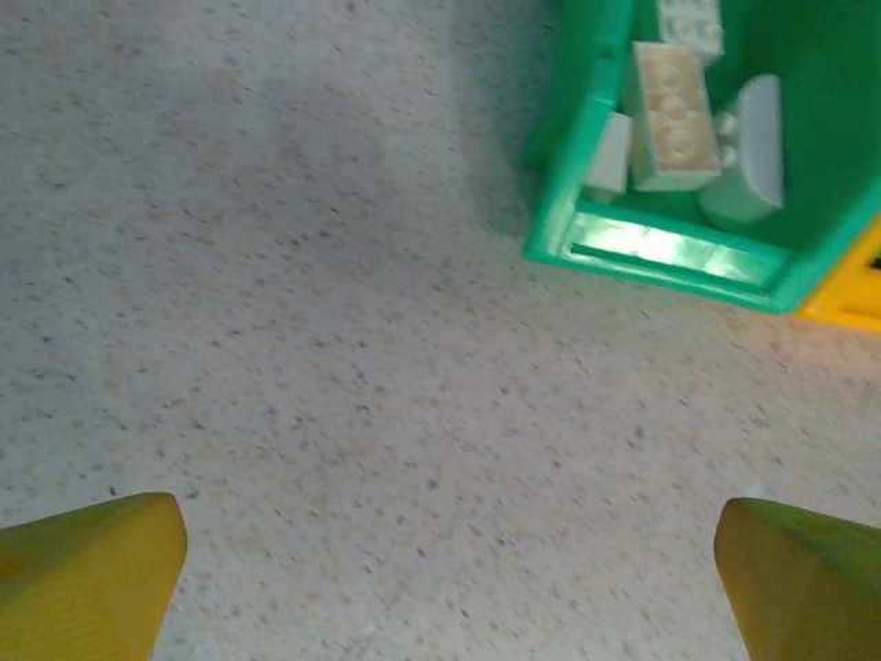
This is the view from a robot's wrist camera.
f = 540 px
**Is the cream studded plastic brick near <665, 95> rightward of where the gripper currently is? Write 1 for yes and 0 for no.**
1

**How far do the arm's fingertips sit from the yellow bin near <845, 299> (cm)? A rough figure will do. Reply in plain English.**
Something like 21 cm.

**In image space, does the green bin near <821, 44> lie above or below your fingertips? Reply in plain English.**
The green bin near <821, 44> appears above the fingertips in the picture.

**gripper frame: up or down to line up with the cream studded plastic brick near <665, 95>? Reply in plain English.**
You'd move up.

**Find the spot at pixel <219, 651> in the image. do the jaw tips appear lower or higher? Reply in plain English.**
In the image, the jaw tips appear higher than the spot at pixel <219, 651>.

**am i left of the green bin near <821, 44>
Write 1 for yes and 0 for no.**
1

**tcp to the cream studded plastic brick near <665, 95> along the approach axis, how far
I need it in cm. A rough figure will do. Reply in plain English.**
Still 20 cm.

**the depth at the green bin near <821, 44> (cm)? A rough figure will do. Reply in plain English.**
Around 22 cm.

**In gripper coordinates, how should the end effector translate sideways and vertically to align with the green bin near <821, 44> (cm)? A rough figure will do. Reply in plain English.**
Move the gripper 16 cm right and 8 cm up.

